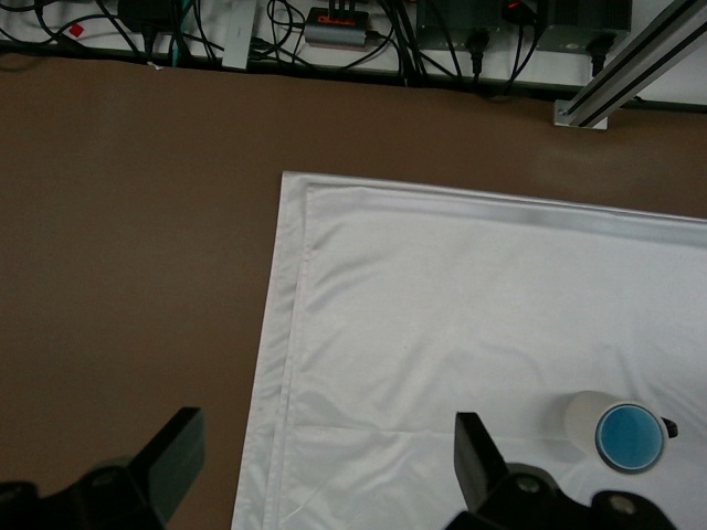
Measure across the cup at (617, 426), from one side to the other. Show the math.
Physical span ≈ 8.5 cm
Edges: (598, 458), (633, 401)
Span in pixels = √((633 - 598)² + (458 - 401)²) = 67 px
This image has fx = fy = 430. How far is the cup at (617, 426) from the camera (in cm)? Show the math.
Depth = focal length × physical span / span in pixels = 430 × 8.5 / 67 = 54.6 cm
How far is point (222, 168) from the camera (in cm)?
65.4
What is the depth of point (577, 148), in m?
0.65
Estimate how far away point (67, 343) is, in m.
0.63
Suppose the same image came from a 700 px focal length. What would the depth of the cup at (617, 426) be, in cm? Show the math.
Depth = focal length × physical span / span in pixels = 700 × 8.5 / 67 = 88.8 cm
